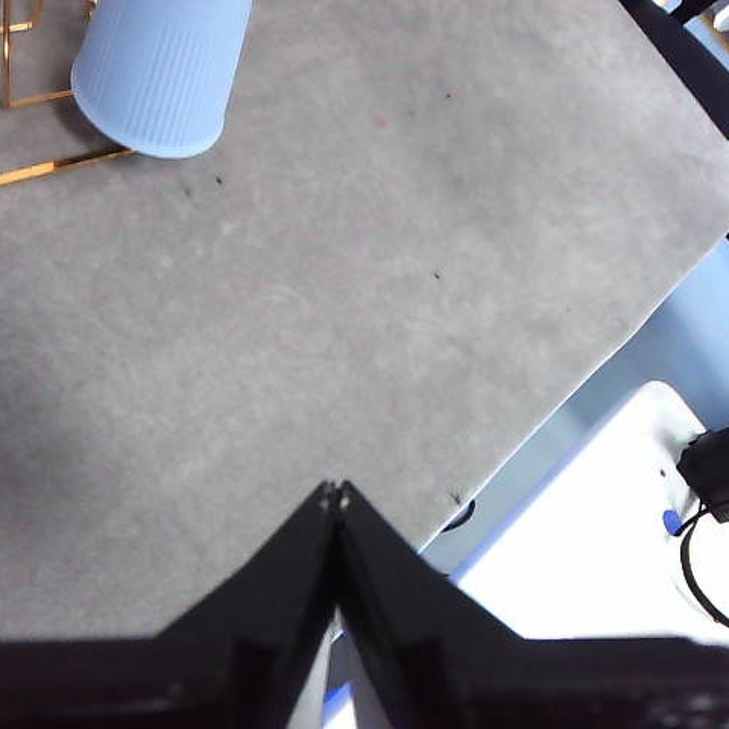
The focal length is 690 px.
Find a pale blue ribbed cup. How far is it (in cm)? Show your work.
Pixel: (152, 72)
Edge pixels: (81, 50), (232, 85)
Size in the image = sqrt((232 - 81)^2 + (85 - 50)^2) = 155 px
Physical size ≈ 7.5 cm
Depth = focal length * physical size / size in the image = 690 * 7.5 / 155 = 33.4 cm
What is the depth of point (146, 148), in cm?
36.5
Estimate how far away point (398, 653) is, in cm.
7.3
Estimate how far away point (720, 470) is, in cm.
49.3
